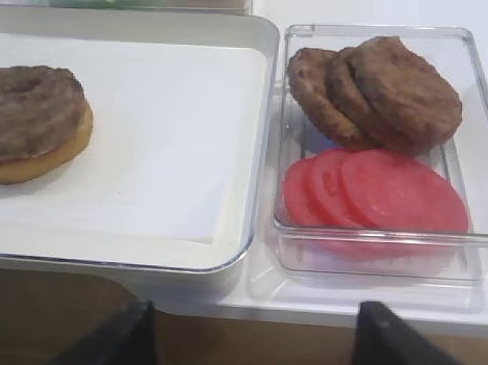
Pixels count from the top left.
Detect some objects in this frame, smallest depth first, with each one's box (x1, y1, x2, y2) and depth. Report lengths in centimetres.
1. red tomato slice: [283, 159, 323, 227]; 29.4 cm
2. red tomato slice: [306, 149, 363, 228]; 29.8 cm
3. red tomato slice: [340, 150, 469, 232]; 30.9 cm
4. brown burger patty: [327, 48, 422, 155]; 32.6 cm
5. brown burger patty: [351, 36, 462, 149]; 32.8 cm
6. brown burger patty: [287, 48, 379, 150]; 33.3 cm

